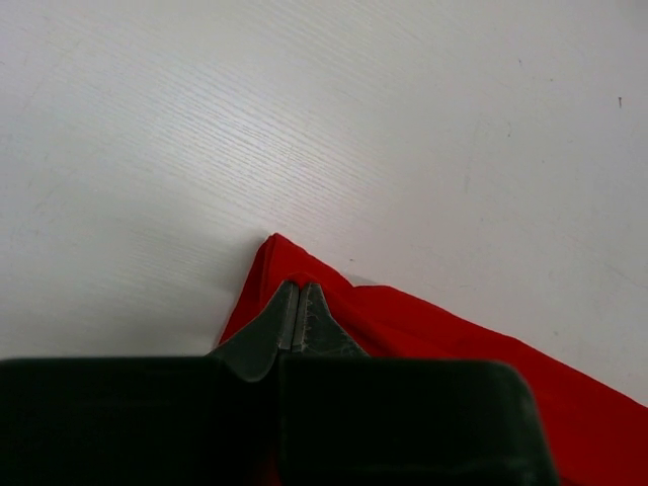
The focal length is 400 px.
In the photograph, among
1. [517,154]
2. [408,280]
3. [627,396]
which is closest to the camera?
[408,280]

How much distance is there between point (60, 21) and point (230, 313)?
18.3 centimetres

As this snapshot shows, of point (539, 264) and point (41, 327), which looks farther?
point (539, 264)

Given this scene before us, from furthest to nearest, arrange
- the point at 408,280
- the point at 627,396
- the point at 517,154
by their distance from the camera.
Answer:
the point at 627,396, the point at 517,154, the point at 408,280

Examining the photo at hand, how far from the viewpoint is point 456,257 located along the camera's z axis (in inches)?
12.00

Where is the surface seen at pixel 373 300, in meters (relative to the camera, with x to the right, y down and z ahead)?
(0.039, 0.037, 0.273)

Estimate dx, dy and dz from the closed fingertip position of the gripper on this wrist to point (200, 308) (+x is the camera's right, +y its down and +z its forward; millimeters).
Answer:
(-64, 20, 89)

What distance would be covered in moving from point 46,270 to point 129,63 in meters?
0.122

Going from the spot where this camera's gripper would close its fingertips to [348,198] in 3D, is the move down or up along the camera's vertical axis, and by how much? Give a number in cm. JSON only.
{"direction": "up", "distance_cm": 4.9}

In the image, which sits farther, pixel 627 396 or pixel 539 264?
pixel 627 396

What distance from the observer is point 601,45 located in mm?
349

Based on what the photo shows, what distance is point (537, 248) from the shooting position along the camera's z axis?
33.4 centimetres

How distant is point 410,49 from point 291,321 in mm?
251

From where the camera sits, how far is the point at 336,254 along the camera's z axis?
26.9 cm

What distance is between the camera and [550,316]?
344 mm

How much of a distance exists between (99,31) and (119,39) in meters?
0.010

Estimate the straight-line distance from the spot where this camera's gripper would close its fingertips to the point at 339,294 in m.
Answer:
0.118

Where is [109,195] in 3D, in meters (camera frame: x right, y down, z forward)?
(-0.114, -0.028, 0.218)

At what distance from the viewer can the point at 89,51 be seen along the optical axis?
0.211m

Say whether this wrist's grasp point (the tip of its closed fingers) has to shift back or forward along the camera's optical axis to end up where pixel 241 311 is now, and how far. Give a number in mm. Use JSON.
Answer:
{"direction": "forward", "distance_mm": 96}

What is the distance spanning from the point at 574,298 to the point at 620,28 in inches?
9.71

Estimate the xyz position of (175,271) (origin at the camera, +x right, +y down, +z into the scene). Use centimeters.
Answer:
(-8.2, 1.5, 23.3)

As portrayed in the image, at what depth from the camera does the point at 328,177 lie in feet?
0.866

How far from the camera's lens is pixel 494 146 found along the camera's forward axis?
312 millimetres

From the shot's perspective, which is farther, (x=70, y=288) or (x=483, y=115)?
(x=483, y=115)

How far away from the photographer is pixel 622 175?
36.8cm

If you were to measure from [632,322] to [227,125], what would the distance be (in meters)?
0.418
